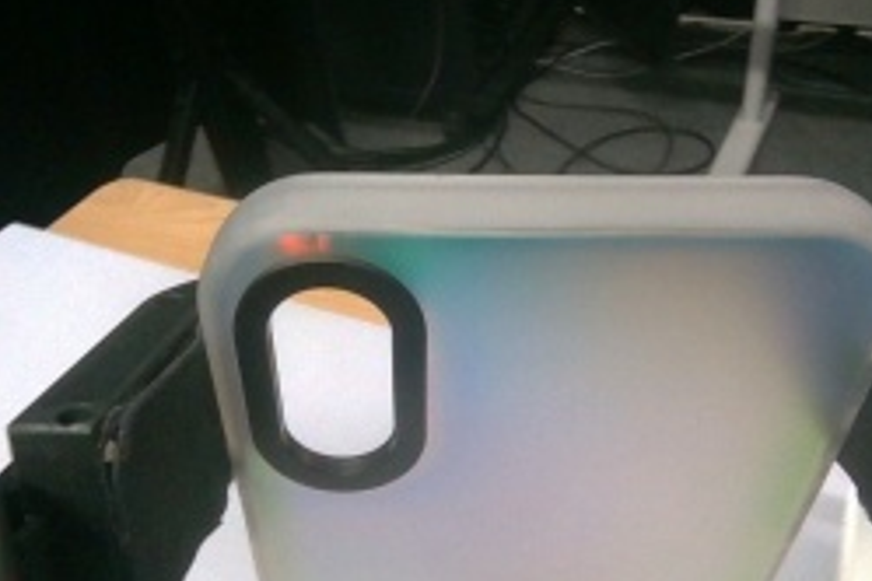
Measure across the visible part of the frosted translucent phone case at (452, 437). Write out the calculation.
True size ≈ 6.4 cm
Edges: (229, 437), (845, 437)
Size in the image = 845 − 229 = 616 px
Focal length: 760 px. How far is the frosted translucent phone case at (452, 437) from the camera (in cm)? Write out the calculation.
Distance from the camera = focal length × true size ÷ size in the image = 760 × 6.4 ÷ 616 = 7.9 cm
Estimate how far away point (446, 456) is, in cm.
7.9
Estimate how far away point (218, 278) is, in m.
0.07
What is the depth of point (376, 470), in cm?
8.0
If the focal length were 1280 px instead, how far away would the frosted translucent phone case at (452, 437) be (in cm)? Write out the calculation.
Distance from the camera = focal length × true size ÷ size in the image = 1280 × 6.4 ÷ 616 = 13.3 cm
